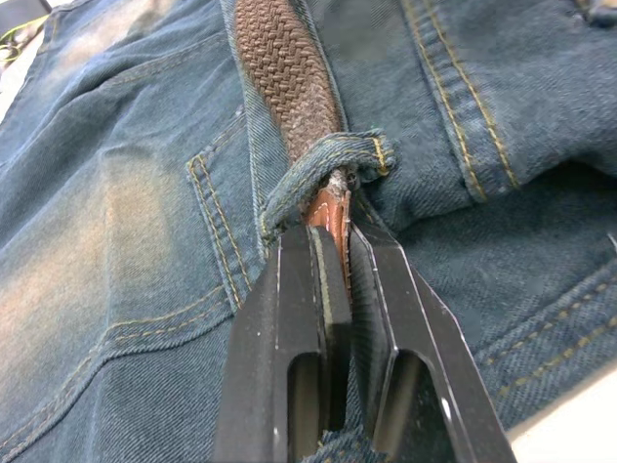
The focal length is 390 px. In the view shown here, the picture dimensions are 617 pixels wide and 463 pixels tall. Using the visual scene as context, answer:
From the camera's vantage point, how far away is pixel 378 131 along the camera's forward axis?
0.334 ft

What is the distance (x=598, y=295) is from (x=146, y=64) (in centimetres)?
23.7

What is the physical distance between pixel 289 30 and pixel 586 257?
114 mm

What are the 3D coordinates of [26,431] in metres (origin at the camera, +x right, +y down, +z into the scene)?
(-0.105, 0.075, 0.143)

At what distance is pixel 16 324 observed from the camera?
0.18 m

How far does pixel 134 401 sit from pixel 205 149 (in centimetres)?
9.8

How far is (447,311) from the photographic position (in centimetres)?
6.6

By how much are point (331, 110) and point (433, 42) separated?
0.118 feet

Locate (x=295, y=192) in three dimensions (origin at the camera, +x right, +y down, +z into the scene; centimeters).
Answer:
(-0.3, -1.0, 9.9)

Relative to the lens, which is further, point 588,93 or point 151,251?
point 151,251

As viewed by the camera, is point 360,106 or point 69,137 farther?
point 69,137

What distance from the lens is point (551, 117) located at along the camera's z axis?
0.271ft

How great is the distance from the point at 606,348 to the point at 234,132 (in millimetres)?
134

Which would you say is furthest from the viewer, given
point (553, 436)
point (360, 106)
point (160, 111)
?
point (160, 111)

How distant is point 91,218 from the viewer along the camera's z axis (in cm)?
18.4

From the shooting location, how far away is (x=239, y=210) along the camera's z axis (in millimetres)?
133

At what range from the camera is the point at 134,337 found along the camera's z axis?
0.429 ft

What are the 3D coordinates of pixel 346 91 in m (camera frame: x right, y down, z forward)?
(0.012, -0.046, 0.125)

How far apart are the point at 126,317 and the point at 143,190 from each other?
0.06 meters

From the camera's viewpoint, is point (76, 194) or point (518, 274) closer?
point (518, 274)

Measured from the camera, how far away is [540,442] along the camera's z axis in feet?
0.26

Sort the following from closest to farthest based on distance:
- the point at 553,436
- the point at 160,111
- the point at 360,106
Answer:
the point at 553,436, the point at 360,106, the point at 160,111

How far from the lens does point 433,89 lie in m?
0.10
